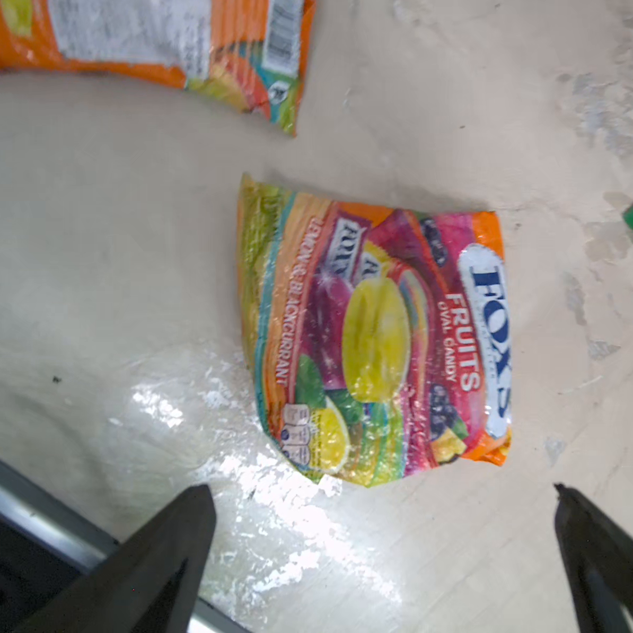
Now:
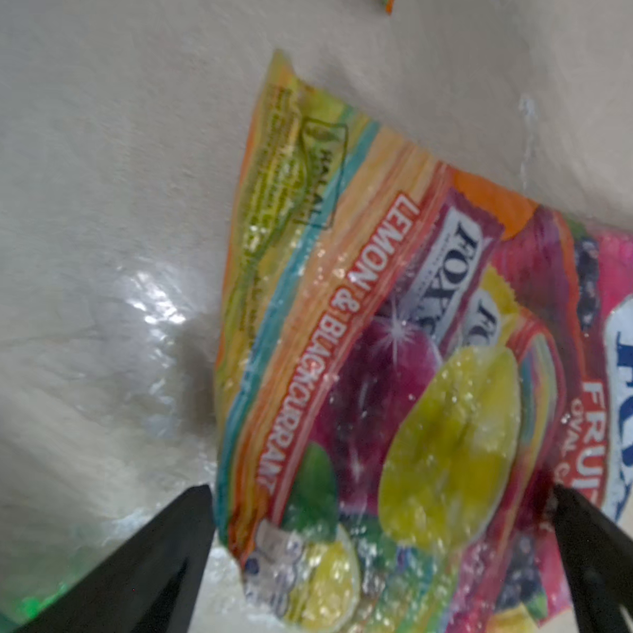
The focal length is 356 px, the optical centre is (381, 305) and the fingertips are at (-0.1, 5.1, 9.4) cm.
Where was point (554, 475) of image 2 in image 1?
[444, 345]
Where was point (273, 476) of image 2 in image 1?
[285, 375]
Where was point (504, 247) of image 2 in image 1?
[374, 230]
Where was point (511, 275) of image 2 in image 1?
[381, 243]
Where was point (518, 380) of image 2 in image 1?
[400, 293]
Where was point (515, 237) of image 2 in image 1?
[380, 225]
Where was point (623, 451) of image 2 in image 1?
[491, 333]
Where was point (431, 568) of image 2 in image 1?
[386, 414]
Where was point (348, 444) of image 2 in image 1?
[319, 348]
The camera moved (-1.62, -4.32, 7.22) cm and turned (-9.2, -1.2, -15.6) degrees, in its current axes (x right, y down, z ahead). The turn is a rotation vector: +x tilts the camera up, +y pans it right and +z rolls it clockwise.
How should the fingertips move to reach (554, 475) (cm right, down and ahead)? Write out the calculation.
Match in image 1: (444, 345)
Lens distortion: small
With the camera's turn undone = (444, 345) rotated by (9.2, 1.2, 15.6) degrees = (446, 305)
Disparity in y = 305 − 475 = -170 px
Pixels from centre = 305 − 305 = 0 px
Depth = (focal length × move down − pixels from centre × move ahead) / disparity = (356 × (-4.32) − 0 × 7.22) / (-170) = (-1537.92 − 0) / (-170) = -1537.92 / (-170) = 9.0 cm
Right of the camera ≈ 4.4 cm
Down from the camera ≈ 4.1 cm
Offset = (right, down, depth) − fingertips = (4.4, 4.1, 9.0) − (-0.1, 5.1, 9.4) = (4.5, -1.0, -0.4) cm
Between the fingers? maybe
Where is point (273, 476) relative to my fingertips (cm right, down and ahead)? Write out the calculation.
Match in image 1: (285, 375)
Lens distortion: small
With the camera's turn undone = (285, 375) rotated by (9.2, 1.2, 15.6) degrees = (287, 291)
Disparity in y = 291 − 476 = -185 px
Pixels from centre = 291 − 305 = -14 px
Depth = (focal length × move down − pixels from centre × move ahead) / disparity = (356 × (-4.32) − (-14) × 7.22) / (-185) = (-1537.92 − (-101.08)) / (-185) = -1436.84 / (-185) = 7.8 cm
Right of the camera ≈ -2.4 cm
Down from the camera ≈ 3.5 cm
Offset = (right, down, depth) − fingertips = (-2.4, 3.5, 7.8) − (-0.1, 5.1, 9.4) = (-2.3, -1.6, -1.6) cm
Between the fingers? no
